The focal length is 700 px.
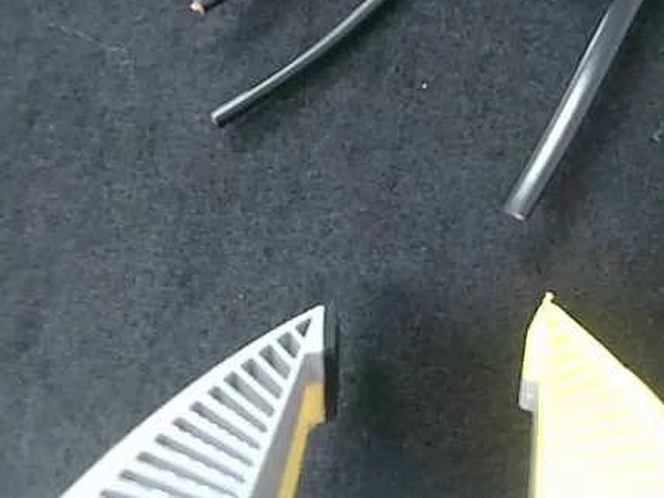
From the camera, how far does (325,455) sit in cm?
13.7

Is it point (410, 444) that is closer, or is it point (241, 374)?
point (241, 374)

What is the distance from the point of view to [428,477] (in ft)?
0.440

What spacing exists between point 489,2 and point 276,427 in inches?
3.58

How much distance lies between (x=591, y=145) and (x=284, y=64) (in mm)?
62

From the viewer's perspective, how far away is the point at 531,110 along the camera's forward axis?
13.4 centimetres

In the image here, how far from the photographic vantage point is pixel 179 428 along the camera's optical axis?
0.099m

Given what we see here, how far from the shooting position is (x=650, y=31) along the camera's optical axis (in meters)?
0.132

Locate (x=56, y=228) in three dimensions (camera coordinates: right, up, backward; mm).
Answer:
(-55, 4, -145)

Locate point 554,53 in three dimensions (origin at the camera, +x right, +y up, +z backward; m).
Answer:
(0.043, 0.038, -0.134)

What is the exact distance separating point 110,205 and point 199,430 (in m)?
0.063

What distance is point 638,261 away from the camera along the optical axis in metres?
0.131

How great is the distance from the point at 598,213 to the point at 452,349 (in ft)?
0.125

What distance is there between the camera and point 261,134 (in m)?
0.141

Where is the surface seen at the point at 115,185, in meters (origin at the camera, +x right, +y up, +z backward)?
(-0.043, 0.013, -0.144)

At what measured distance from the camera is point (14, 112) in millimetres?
147

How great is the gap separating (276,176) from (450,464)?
0.211 feet

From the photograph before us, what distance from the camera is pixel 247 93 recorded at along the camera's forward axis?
0.140m

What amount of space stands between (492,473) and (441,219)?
0.159ft

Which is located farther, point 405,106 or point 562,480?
point 405,106
